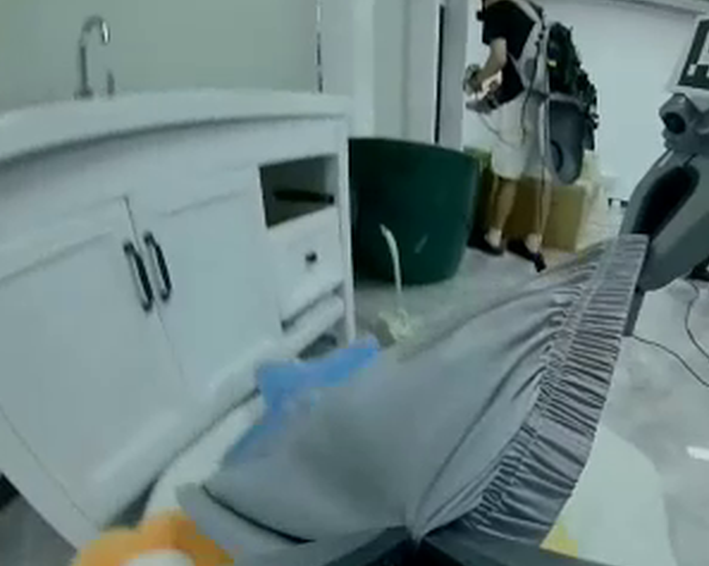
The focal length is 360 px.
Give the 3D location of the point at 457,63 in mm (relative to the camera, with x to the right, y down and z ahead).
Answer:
(814, -1940, 2900)

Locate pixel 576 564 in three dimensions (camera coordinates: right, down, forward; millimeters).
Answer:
(51, 65, 58)

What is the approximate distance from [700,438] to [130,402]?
4.606 ft

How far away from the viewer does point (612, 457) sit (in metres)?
0.454

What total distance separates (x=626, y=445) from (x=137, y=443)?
2.827 feet

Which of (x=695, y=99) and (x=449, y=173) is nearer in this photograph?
(x=695, y=99)

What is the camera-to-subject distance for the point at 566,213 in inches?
81.63

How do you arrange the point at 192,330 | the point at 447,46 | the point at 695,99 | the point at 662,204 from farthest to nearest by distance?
the point at 447,46 → the point at 192,330 → the point at 662,204 → the point at 695,99

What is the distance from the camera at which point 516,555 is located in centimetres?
7.0

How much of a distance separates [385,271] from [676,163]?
1.457 metres

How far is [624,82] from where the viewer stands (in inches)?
123.34

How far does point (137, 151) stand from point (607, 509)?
0.870 metres

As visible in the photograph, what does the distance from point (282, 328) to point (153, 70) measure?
0.898 metres

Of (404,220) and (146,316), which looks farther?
(404,220)

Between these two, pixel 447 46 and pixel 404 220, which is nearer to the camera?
pixel 404 220

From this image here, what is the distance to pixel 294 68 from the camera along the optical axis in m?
1.581

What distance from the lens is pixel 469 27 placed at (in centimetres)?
275.8

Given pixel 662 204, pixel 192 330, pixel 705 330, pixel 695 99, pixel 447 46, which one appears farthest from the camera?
pixel 447 46

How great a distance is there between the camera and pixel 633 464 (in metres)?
0.433

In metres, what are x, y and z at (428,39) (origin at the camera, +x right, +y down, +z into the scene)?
(0.460, -1.755, 2.372)

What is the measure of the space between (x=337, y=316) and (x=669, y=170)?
0.973 m

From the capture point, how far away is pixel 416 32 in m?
2.370

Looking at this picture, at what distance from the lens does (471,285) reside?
1656 mm
